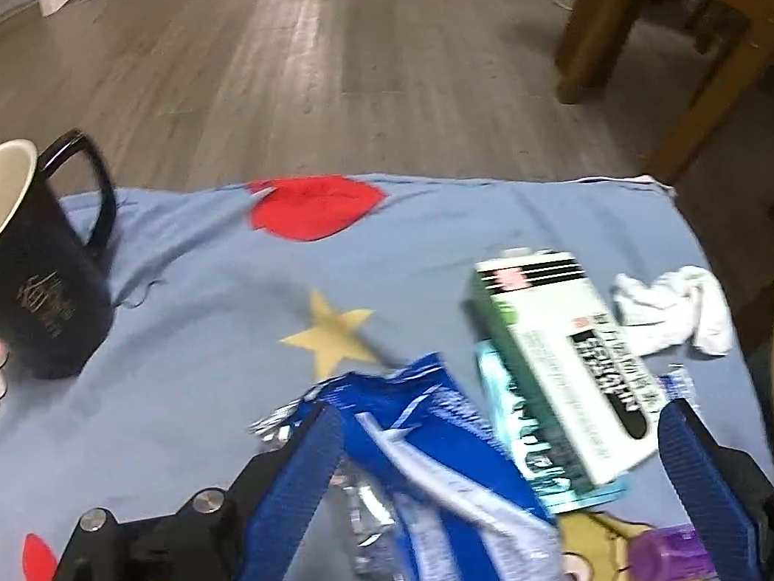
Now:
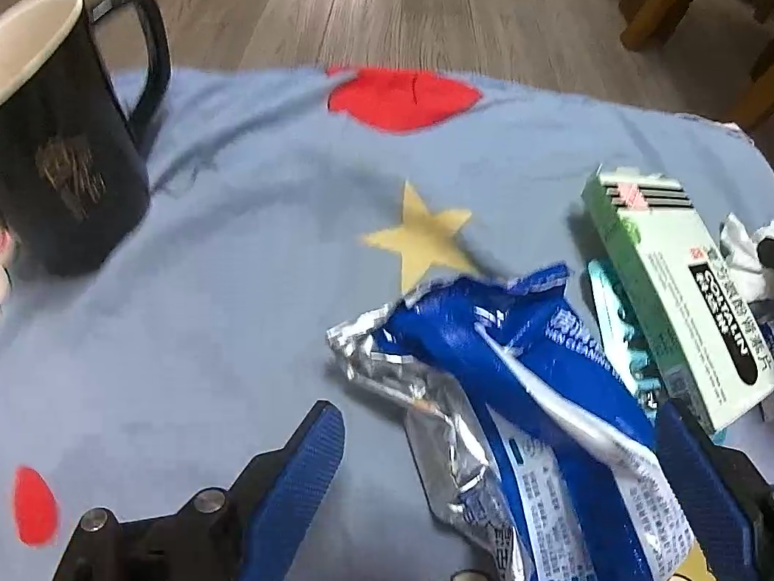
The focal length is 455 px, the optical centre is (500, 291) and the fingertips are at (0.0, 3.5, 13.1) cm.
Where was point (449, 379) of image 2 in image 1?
[347, 457]
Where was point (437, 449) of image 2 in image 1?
[348, 513]
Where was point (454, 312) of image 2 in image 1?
[347, 402]
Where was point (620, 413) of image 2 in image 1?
[498, 477]
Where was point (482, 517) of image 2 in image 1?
[380, 567]
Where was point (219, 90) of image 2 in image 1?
[162, 211]
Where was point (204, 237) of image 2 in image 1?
[157, 345]
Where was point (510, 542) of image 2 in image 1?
out of view
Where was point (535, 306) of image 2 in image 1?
[418, 391]
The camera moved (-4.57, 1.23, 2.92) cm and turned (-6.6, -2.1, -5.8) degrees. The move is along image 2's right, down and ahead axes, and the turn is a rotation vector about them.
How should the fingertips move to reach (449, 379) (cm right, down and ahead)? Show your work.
In image 1: (347, 457)
Lens distortion: too large to triangulate
Depth by eye ≈ 14.9 cm
Right of the camera = (x - centre x) × depth / focal length = (449 - 500) × 14.9 / 455 = -1.7 cm
Down from the camera = (y - centre y) × depth / focal length = (379 - 291) × 14.9 / 455 = 2.9 cm
From the fingertips = (right, down, depth) - fingertips = (-1.7, 2.9, 14.9) - (0.0, 3.5, 13.1) = (-1.7, -0.6, 1.8) cm
Is that point where the fingertips would close? no
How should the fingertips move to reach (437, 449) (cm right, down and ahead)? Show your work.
In image 1: (348, 513)
Lens distortion: too large to triangulate
Depth by eye ≈ 15.3 cm
Right of the camera ≈ -2.2 cm
Down from the camera ≈ 5.6 cm
From the fingertips = (right, down, depth) - fingertips = (-2.2, 5.6, 15.3) - (0.0, 3.5, 13.1) = (-2.2, 2.1, 2.2) cm
Is that point where the fingertips would close? no
